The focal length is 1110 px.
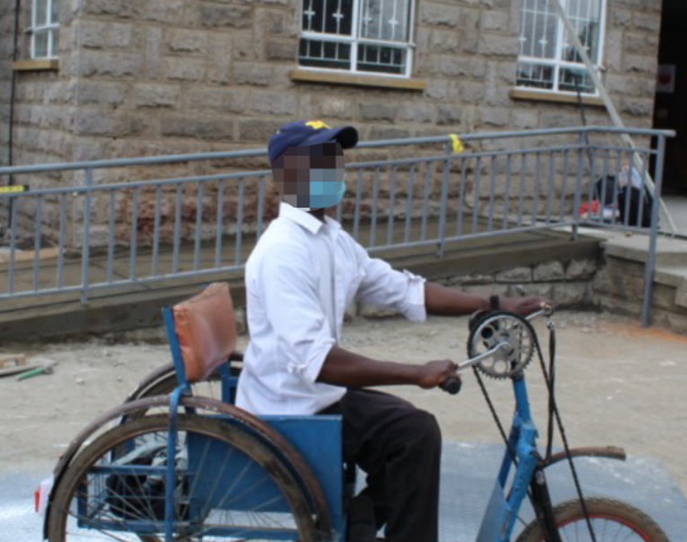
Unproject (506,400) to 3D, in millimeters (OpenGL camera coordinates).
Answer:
(1005, -800, -6917)

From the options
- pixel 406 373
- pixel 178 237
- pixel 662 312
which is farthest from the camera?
pixel 662 312

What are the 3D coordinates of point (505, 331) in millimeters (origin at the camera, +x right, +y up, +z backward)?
(483, -181, -3334)

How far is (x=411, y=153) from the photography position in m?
10.8

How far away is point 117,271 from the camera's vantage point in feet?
27.5

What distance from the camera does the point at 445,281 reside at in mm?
9054

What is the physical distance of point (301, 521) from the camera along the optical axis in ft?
10.8

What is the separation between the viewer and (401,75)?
10.7m

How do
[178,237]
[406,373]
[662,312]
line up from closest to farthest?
[406,373] → [178,237] → [662,312]

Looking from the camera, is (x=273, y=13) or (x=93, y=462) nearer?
(x=93, y=462)

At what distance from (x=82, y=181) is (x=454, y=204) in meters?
3.71

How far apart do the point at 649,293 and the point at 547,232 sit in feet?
3.79

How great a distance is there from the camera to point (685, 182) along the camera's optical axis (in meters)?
17.3

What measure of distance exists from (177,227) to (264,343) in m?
4.54

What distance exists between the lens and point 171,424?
329 centimetres

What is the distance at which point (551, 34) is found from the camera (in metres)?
11.7

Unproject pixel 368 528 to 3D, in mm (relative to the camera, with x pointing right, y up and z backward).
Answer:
(76, -780, -3402)

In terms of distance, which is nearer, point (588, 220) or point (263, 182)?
point (263, 182)

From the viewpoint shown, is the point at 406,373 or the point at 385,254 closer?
the point at 406,373

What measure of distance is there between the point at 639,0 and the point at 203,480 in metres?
10.1

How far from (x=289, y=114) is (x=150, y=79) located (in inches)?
53.4

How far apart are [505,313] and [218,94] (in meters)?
6.74

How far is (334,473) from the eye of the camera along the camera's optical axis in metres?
3.34
